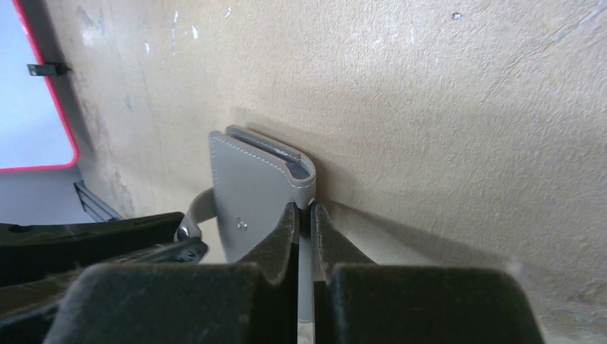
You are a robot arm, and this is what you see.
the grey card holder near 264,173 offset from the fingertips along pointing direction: 1.7 cm.
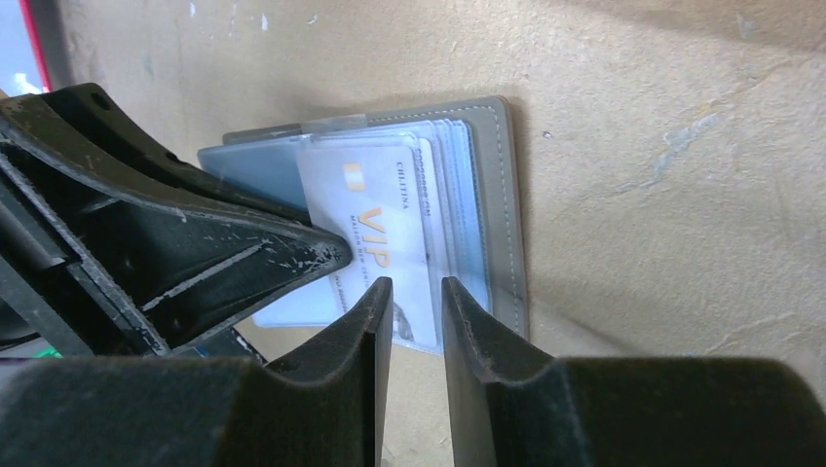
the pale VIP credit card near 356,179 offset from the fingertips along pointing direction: 4.2 cm.
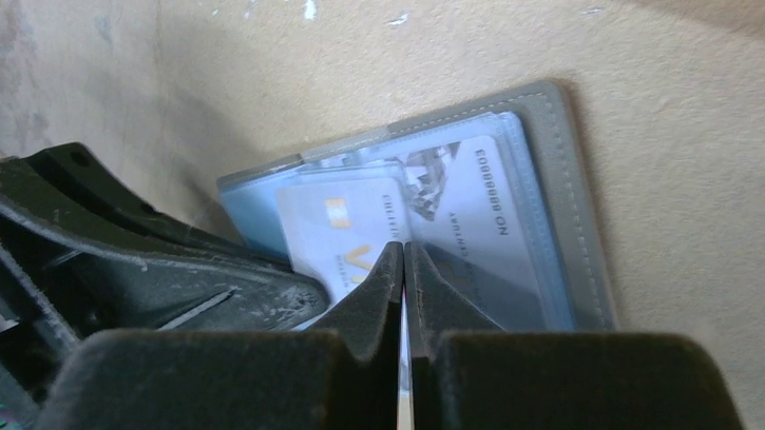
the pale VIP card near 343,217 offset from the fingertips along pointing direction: 1.6 cm.
